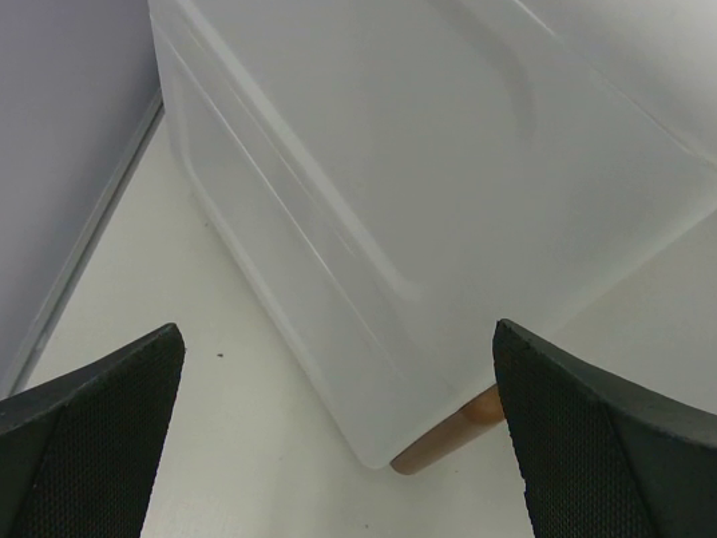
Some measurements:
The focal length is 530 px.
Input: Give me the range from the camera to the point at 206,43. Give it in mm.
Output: 329 mm.
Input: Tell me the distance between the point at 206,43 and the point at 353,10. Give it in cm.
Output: 17.1 cm.
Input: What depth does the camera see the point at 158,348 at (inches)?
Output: 5.2 in.
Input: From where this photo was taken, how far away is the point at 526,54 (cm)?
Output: 14.1 cm.
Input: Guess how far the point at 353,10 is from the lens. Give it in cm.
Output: 19.5 cm.
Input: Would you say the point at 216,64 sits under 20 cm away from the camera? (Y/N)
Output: N.
